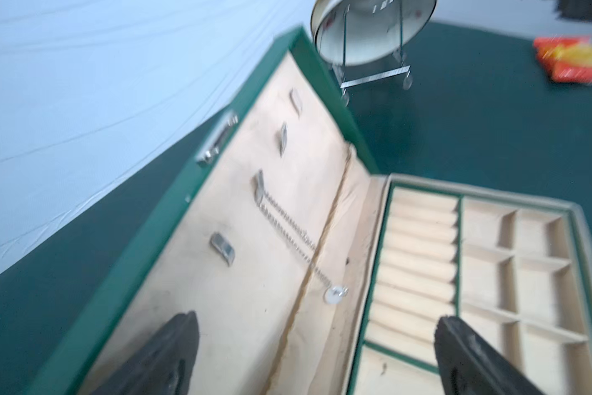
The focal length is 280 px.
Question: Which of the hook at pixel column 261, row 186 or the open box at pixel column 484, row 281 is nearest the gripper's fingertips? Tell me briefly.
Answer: closer: the hook

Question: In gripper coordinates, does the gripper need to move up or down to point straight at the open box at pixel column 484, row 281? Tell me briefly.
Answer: It's down.

